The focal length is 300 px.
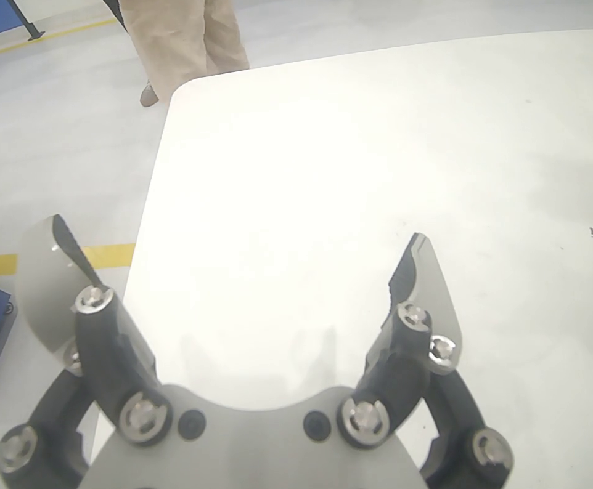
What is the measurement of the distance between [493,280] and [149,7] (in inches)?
38.07

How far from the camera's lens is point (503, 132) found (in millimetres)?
382

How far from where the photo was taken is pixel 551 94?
41.5 cm

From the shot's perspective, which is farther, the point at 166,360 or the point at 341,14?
the point at 341,14

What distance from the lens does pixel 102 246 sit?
1.179 metres

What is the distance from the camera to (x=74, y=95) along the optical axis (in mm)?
1772

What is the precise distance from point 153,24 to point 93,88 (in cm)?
155.1

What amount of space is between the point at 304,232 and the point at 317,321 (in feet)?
0.312

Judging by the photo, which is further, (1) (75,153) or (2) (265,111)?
(1) (75,153)

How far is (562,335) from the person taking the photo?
0.262m

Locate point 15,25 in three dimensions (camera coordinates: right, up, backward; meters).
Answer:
(-2.874, 2.252, -2.356)

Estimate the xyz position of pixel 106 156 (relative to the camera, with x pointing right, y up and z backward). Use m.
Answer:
(-1.023, 0.472, -1.441)

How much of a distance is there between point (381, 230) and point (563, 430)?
0.207 meters

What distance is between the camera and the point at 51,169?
1.422 m

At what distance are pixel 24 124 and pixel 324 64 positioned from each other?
2265 mm

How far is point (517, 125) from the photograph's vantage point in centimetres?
38.7

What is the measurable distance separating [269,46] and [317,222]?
1926mm

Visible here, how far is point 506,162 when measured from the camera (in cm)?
35.8

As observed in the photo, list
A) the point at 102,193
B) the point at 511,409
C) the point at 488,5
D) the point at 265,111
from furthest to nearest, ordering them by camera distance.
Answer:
the point at 488,5
the point at 102,193
the point at 265,111
the point at 511,409

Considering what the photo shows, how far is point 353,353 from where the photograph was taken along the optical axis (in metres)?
0.262

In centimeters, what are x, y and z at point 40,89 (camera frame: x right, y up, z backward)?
(-193.4, 117.3, -186.5)

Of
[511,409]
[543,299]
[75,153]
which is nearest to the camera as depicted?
[511,409]

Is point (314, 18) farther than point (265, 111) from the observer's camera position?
Yes
